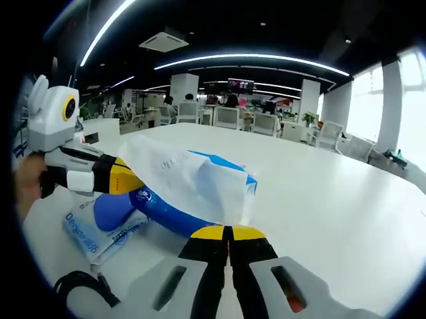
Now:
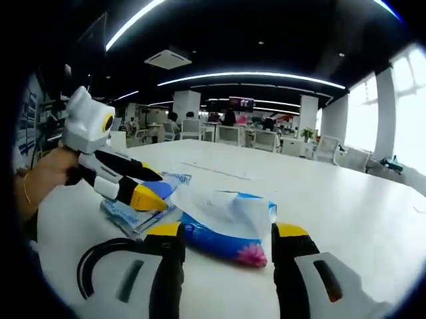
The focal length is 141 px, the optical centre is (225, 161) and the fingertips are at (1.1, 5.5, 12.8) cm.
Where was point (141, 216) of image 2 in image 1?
[102, 241]
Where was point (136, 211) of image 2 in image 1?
[99, 231]
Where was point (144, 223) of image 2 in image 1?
[105, 252]
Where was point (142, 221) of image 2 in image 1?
[102, 249]
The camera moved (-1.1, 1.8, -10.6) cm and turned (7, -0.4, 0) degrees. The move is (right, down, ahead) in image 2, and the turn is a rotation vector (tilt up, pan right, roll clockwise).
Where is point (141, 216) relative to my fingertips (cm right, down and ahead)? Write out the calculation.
In image 1: (102, 241)
Lens distortion: too large to triangulate
Depth ~ 19.9 cm
Right of the camera ~ -14.5 cm
Down from the camera ~ 9.5 cm
From the fingertips = (right, down, depth) - fingertips = (-14.5, 9.5, 19.9) - (1.1, 5.5, 12.8) = (-15.6, 4.0, 7.1) cm
Between the fingers? no
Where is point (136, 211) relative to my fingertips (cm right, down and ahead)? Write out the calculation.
In image 1: (99, 231)
Lens distortion: too large to triangulate
Depth ~ 20.7 cm
Right of the camera ~ -16.0 cm
Down from the camera ~ 9.1 cm
From the fingertips = (right, down, depth) - fingertips = (-16.0, 9.1, 20.7) - (1.1, 5.5, 12.8) = (-17.1, 3.6, 7.9) cm
Between the fingers? no
